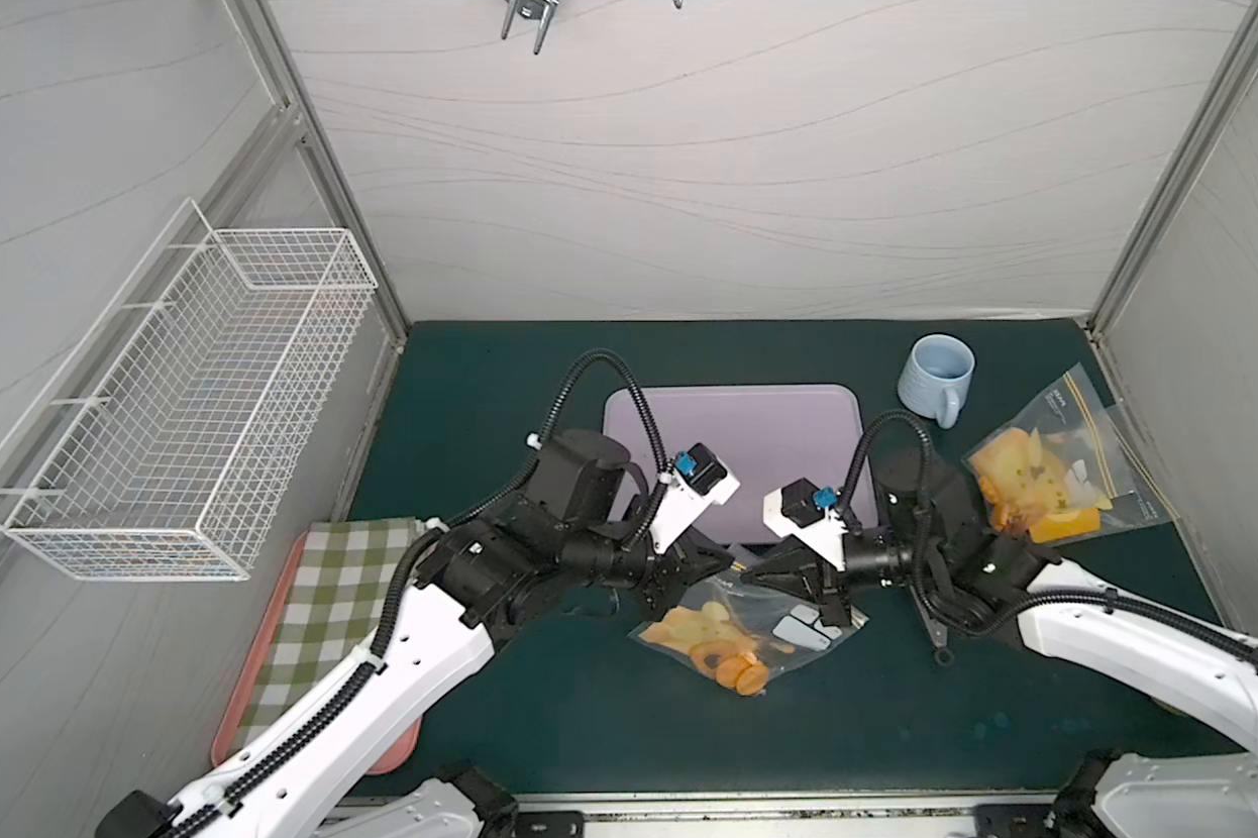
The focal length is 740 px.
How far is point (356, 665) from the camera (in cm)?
45.3
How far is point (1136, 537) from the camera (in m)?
0.99
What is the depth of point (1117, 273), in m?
1.19
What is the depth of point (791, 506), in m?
0.62
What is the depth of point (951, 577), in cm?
61.8
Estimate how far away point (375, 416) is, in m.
1.17
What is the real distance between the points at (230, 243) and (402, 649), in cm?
55.1
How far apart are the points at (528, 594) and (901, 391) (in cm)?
76.6
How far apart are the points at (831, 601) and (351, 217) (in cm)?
88.4
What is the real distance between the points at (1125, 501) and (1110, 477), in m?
0.17
